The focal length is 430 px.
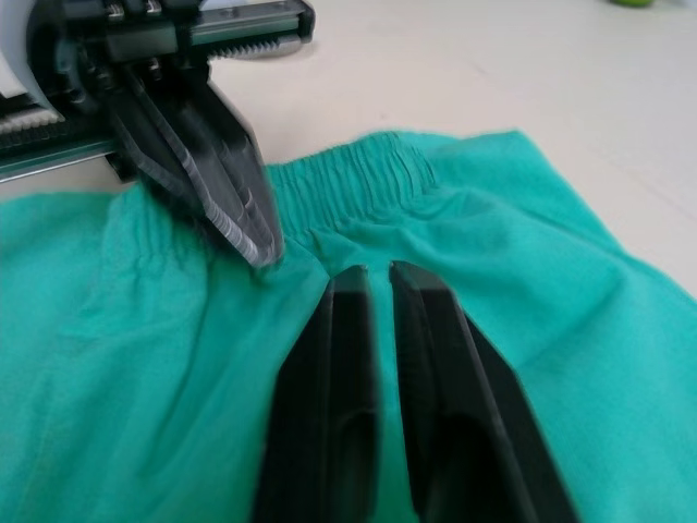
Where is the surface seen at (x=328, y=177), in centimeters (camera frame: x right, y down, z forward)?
(-0.7, -2.8, 15.1)

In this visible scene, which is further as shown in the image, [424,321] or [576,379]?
[576,379]

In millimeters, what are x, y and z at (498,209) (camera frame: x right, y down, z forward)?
(50, -15, 142)

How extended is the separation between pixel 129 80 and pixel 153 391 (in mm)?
86

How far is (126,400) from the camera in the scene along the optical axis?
0.101 metres

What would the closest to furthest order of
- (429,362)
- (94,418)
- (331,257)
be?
(429,362) → (94,418) → (331,257)

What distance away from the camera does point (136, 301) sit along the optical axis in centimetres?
11.8

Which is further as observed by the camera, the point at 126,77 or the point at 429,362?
the point at 126,77

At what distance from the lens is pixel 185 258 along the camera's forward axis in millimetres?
127

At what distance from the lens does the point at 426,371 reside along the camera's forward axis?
6.4 centimetres

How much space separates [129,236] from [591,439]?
5.20 inches

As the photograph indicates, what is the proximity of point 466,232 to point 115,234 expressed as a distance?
0.109m

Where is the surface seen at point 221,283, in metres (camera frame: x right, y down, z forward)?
(-0.037, 0.008, 0.126)

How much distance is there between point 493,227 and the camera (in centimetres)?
13.4

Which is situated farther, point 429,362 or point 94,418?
point 94,418

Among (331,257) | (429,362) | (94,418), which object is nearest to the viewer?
(429,362)

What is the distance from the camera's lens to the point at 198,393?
0.347ft

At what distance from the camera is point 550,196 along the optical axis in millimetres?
162

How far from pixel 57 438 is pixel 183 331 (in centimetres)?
3.5

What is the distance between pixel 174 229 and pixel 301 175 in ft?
0.152

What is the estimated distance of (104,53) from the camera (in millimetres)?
113

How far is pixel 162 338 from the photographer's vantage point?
0.363 ft

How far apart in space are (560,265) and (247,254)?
88 millimetres
